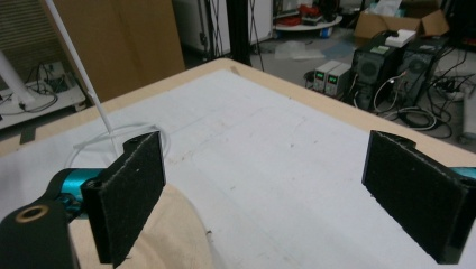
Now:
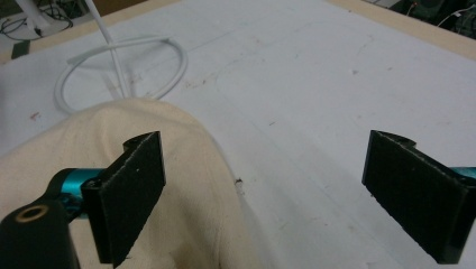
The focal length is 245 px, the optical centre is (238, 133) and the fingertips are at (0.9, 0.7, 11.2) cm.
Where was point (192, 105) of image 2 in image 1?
[174, 178]
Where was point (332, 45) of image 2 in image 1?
[277, 125]
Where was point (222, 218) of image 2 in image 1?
[195, 252]
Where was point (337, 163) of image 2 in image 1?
[278, 212]
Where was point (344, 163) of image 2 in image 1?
[282, 212]
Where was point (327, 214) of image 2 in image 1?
[270, 250]
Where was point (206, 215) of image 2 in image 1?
[184, 252]
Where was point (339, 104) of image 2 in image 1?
[280, 170]
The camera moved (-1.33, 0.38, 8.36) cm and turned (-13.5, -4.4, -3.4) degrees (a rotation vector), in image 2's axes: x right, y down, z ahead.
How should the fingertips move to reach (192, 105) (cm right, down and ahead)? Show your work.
Match in image 1: (174, 178)
Lens distortion: small, but there's too little parallax to triangulate reliably
Estimated depth ≈ 21.9 cm
Right of the camera = (x − centre x) × depth / focal length = (192 − 238) × 21.9 / 245 = -4.1 cm
Down from the camera = (y − centre y) × depth / focal length = (105 − 133) × 21.9 / 245 = -2.5 cm
From the fingertips = (right, down, depth) − fingertips = (-4.1, -2.5, 21.9) − (0.9, 0.7, 11.2) = (-5.0, -3.2, 10.7) cm
Between the fingers? no
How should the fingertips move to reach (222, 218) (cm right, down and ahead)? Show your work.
Match in image 1: (195, 252)
Lens distortion: small, but there's too little parallax to triangulate reliably
Estimated depth ≈ 14.2 cm
Right of the camera = (x − centre x) × depth / focal length = (222 − 238) × 14.2 / 245 = -0.9 cm
Down from the camera = (y − centre y) × depth / focal length = (218 − 133) × 14.2 / 245 = 4.9 cm
From the fingertips = (right, down, depth) − fingertips = (-0.9, 4.9, 14.2) − (0.9, 0.7, 11.2) = (-1.8, 4.2, 3.0) cm
Between the fingers? no
